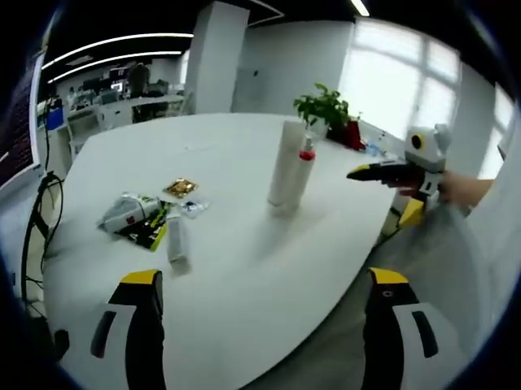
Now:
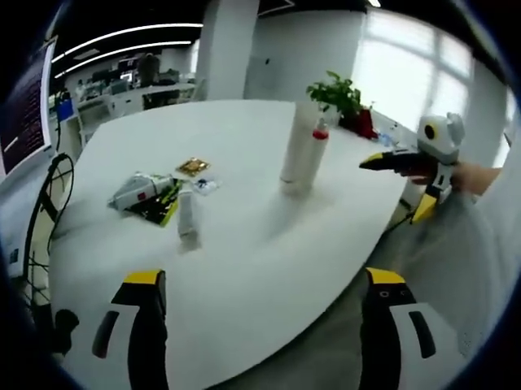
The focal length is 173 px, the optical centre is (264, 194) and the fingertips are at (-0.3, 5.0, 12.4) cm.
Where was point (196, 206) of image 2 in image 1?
[184, 230]
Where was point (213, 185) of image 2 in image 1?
[201, 207]
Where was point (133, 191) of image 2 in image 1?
[122, 215]
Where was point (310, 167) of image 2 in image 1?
[297, 188]
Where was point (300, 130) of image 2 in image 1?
[287, 151]
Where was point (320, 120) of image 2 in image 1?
[307, 141]
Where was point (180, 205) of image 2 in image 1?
[168, 230]
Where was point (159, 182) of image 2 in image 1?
[147, 205]
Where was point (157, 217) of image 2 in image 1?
[147, 241]
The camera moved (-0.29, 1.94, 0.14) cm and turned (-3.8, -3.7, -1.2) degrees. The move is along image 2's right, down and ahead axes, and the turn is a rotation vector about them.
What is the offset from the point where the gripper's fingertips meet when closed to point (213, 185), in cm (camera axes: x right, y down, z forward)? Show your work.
Same point in image 1: (201, 207)
Lens distortion: small
Corrected for the turn = (201, 207) rotated by (3.8, 3.7, 1.2) degrees = (213, 194)
Parallax in y = 194 − 185 = 9 px, too small to triangulate
Depth ≈ 33.9 cm
Right of the camera ≈ -10.2 cm
Down from the camera ≈ -1.7 cm
From the fingertips = (right, down, depth) − fingertips = (-10.2, -1.7, 33.9) − (-0.3, 5.0, 12.4) = (-9.9, -6.7, 21.5) cm
Between the fingers? no
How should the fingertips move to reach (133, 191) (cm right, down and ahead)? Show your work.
Same point in image 1: (122, 215)
Lens distortion: too large to triangulate
Depth ≈ 24.1 cm
Right of the camera ≈ -22.9 cm
Down from the camera ≈ -0.5 cm
From the fingertips = (right, down, depth) − fingertips = (-22.9, -0.5, 24.1) − (-0.3, 5.0, 12.4) = (-22.6, -5.5, 11.7) cm
Between the fingers? no
